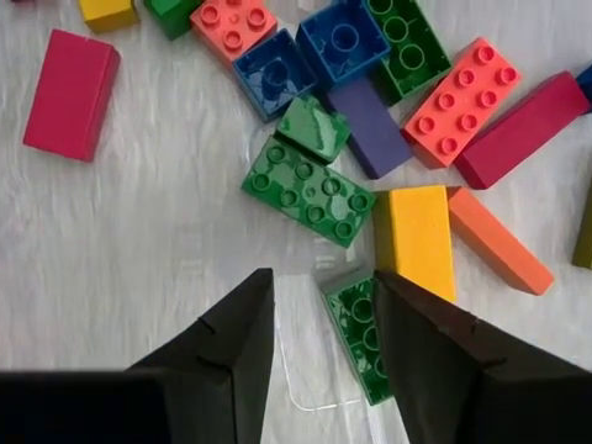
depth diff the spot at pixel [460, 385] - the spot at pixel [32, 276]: -5.7in
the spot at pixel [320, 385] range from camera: 9.0in
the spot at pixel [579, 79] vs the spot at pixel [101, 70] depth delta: 1.4in
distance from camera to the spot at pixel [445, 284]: 8.0in
